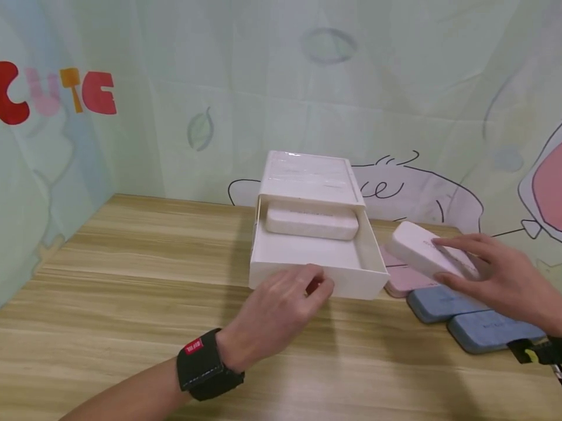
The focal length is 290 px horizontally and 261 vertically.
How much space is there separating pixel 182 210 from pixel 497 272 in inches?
24.97

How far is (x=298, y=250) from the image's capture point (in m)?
0.481

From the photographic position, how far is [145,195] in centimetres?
77.4

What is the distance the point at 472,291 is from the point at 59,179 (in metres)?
0.730

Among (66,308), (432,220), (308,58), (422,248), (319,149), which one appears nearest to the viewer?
(422,248)

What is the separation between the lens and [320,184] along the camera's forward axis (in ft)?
1.774

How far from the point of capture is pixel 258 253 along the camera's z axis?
466mm

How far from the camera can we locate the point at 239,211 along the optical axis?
753 millimetres

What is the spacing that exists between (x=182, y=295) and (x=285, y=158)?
0.373 meters

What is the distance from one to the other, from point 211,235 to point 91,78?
457 millimetres

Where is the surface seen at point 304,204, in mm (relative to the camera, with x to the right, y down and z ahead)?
(40, -11, 499)

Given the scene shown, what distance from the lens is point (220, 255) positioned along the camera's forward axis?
63.7 cm

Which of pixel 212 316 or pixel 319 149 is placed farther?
pixel 319 149

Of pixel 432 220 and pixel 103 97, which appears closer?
pixel 103 97

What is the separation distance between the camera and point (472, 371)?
491 mm

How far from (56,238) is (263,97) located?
0.555 metres

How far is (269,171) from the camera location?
1.859 feet

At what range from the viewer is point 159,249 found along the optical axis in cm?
62.5

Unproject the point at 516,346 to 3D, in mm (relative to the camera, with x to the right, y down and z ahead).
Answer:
(290, 187, 373)

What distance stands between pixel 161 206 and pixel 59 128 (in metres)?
0.285

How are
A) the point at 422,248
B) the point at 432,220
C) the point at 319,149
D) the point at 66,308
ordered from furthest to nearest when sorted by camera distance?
1. the point at 432,220
2. the point at 319,149
3. the point at 66,308
4. the point at 422,248

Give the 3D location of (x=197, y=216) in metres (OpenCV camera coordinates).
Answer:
(-0.213, 0.018, 0.714)

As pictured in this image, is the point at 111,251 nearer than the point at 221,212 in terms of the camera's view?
Yes
